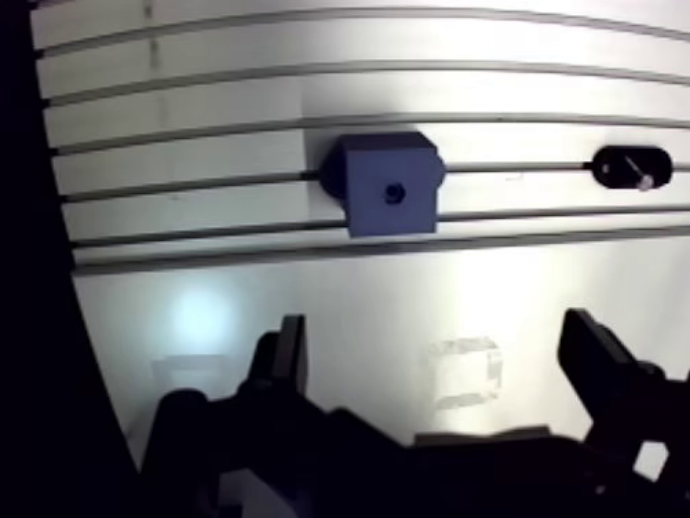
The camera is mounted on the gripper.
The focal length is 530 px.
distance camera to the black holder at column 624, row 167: 490 mm
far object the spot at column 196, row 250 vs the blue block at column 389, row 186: the spot at column 196, row 250
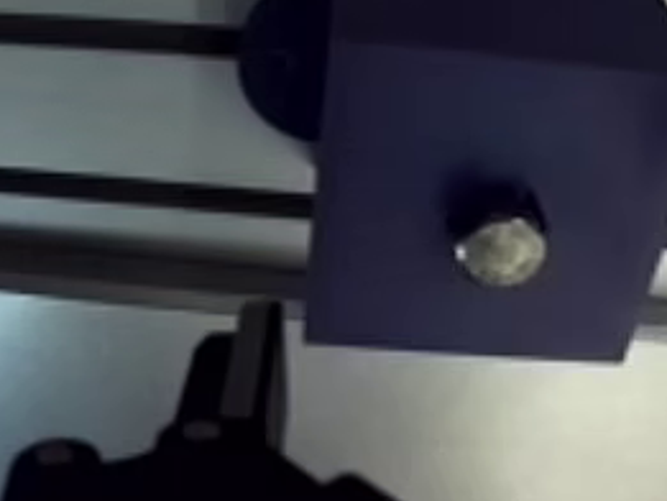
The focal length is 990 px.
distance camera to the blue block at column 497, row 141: 185 mm
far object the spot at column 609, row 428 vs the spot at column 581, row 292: the spot at column 609, row 428
